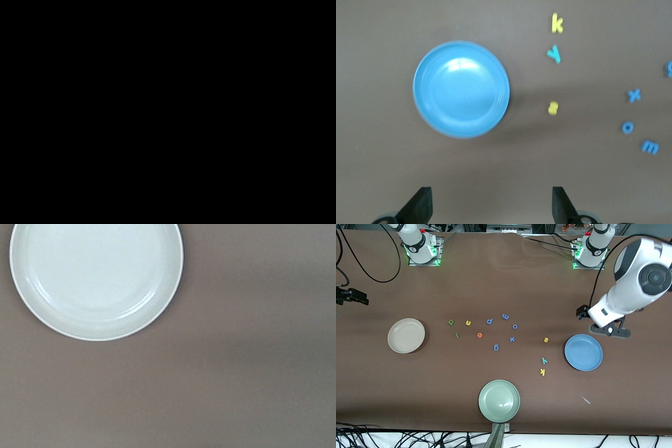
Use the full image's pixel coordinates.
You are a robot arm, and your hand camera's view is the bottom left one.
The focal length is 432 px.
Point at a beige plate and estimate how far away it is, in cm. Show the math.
Location: (96, 254)
Edges: (9, 255), (184, 255)
Size in pixels = 184 - 9 = 175 px
Physical size ~ 20.1 cm
Distance from the camera = focal length * physical size / size in pixels = 432 * 20.1 / 175 = 49.6 cm
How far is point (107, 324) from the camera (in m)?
0.533
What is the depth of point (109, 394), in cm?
57.1
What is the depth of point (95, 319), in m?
0.535
